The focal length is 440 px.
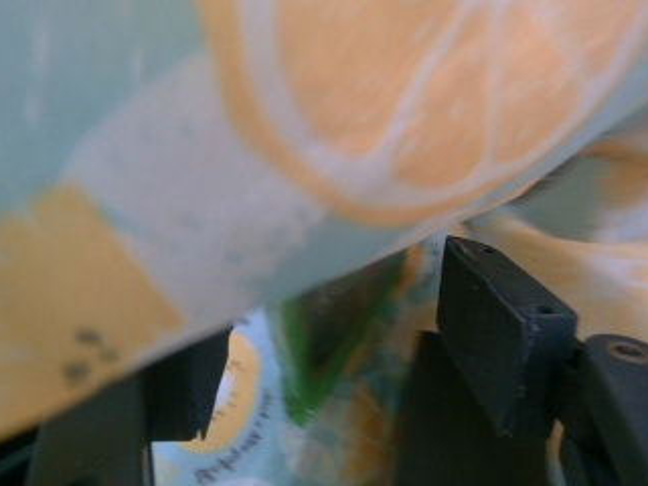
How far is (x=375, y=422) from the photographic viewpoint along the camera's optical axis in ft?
0.66

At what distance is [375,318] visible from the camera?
0.768 feet

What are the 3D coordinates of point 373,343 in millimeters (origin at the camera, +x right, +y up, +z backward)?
(25, -51, -225)

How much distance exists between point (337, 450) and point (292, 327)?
2.23 inches

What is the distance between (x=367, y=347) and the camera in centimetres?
22.3

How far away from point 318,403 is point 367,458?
0.03 m

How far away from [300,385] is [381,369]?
0.134 ft

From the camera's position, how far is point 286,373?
0.685 ft

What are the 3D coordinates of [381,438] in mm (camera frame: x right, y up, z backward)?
(25, -87, -197)

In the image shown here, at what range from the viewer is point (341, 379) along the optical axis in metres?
0.21

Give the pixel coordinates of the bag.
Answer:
(171, 152)

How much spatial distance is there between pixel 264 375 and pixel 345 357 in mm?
41

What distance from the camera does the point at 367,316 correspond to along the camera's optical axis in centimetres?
23.3

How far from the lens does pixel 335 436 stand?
0.641 ft

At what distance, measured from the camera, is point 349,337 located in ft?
0.73
